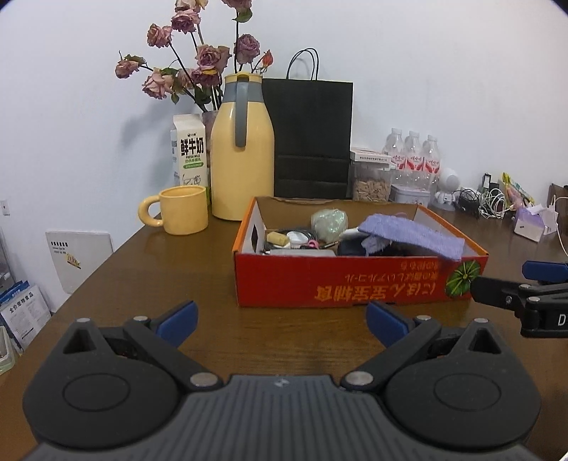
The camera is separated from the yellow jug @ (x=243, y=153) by 50 centimetres.
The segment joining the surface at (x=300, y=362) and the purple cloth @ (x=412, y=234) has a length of 21 centimetres.
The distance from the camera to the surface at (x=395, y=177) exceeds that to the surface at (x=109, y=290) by 41 centimetres.
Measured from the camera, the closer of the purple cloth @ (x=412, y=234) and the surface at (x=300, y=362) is the surface at (x=300, y=362).
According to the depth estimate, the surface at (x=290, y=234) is 45 centimetres from the camera.
